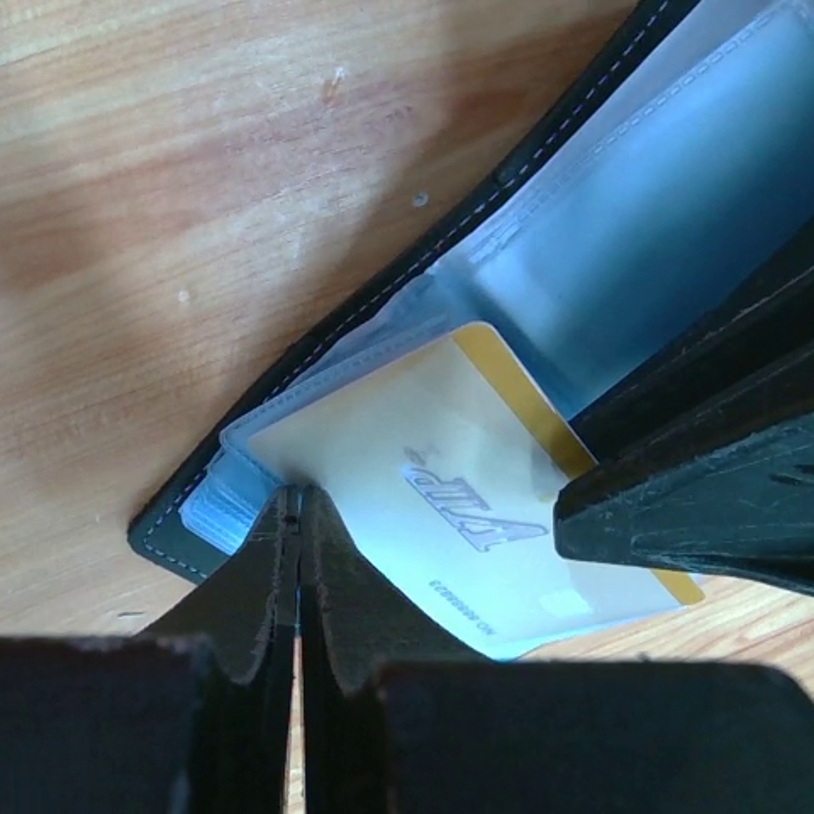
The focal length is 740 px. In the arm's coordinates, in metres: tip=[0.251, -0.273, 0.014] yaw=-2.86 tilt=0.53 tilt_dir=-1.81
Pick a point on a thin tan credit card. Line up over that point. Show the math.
Thin tan credit card: pixel (438, 448)
Going straight down, the gripper lands at: (287, 480)
Error right in the image ≈ 0.021 m
Error up in the image ≈ 0.018 m
Image right, in the arm's axes = (cos(yaw), sin(yaw)) = (cos(-2.86), sin(-2.86)) = (-0.961, -0.278)
Image up, in the arm's axes = (-sin(yaw), cos(yaw)) = (0.278, -0.961)
Move = error right × image right + error up × image up = 0.021 × (-0.961, -0.278) + 0.018 × (0.278, -0.961) = (-0.015, -0.023) m
Target = tip + move = (0.251, -0.273) + (-0.015, -0.023) = (0.236, -0.296) m
Distance to move = √((-0.015)² + (-0.023)²) = 0.027 m
Lined up already (within 0.02 m)? 0.027 ≥ 0.02, so no
